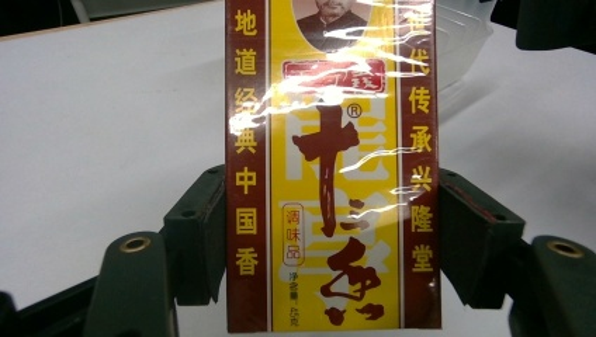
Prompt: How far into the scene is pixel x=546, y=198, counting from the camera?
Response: 219 millimeters

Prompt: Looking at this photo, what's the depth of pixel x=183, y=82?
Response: 288 millimeters

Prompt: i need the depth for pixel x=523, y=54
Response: 391 millimeters

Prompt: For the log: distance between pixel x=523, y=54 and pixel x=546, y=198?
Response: 267 millimeters

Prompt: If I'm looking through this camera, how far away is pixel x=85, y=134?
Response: 232 millimeters

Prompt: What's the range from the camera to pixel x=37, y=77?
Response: 278 millimeters

